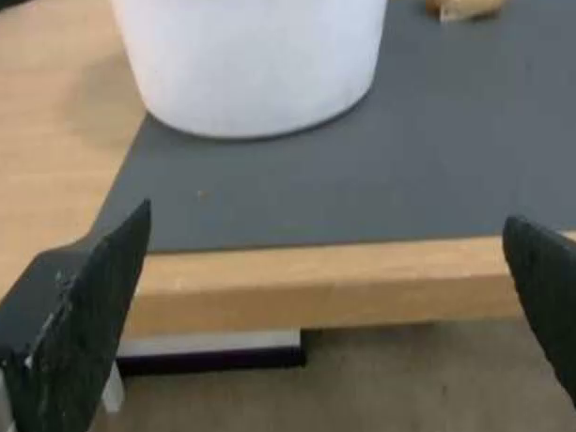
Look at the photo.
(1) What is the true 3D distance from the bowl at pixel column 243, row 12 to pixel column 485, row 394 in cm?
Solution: 106.8 cm
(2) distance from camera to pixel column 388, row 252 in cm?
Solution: 24.6 cm
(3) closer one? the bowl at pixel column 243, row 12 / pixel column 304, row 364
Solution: The bowl at pixel column 243, row 12
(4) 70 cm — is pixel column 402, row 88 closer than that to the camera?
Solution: Yep
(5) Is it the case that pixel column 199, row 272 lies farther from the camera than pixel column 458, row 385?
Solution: Nope
